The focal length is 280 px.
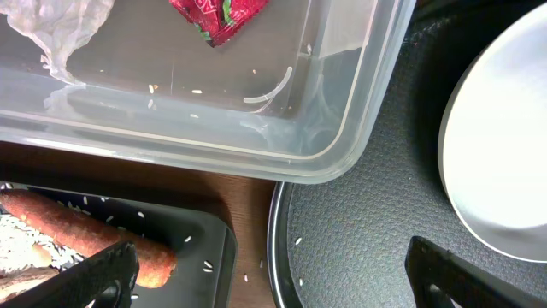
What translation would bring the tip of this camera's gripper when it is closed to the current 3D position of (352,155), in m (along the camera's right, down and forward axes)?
(0.029, -0.033, 0.002)

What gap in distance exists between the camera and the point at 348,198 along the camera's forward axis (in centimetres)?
21.1

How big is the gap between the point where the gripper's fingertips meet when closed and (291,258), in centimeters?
13.2

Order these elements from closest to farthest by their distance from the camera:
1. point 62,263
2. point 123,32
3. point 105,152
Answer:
point 105,152 → point 123,32 → point 62,263

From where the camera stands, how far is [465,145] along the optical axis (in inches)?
8.00

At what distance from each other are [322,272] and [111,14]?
0.237 m

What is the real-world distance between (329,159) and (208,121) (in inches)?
4.51

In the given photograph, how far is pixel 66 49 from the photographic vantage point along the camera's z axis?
166 millimetres

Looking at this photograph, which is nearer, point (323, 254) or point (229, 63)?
point (229, 63)

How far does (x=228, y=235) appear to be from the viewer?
20.9cm

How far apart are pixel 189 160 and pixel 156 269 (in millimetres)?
122

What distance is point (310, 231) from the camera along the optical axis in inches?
8.43

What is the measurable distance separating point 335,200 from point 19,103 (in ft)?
0.746

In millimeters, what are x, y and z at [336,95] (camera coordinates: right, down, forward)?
(26, -25, 116)

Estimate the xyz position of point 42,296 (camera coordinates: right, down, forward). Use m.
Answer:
(-0.050, 0.031, 0.059)

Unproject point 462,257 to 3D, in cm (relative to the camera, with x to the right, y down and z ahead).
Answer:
(15.6, 8.5, 22.7)

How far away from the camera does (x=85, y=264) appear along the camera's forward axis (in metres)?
0.073

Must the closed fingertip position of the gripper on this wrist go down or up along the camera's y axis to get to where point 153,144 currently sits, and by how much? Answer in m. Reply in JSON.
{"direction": "up", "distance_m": 0.037}

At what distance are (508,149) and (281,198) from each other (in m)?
0.174

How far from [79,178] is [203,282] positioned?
12.1 cm

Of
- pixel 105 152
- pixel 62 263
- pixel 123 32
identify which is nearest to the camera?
pixel 105 152

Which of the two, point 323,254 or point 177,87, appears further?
point 323,254

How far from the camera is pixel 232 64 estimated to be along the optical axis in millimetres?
185

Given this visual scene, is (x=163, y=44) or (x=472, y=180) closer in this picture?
(x=163, y=44)

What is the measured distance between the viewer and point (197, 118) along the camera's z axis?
19.1cm

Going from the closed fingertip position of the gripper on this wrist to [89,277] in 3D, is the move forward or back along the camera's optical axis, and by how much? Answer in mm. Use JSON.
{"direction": "back", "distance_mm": 24}

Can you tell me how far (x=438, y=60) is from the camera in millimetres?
193
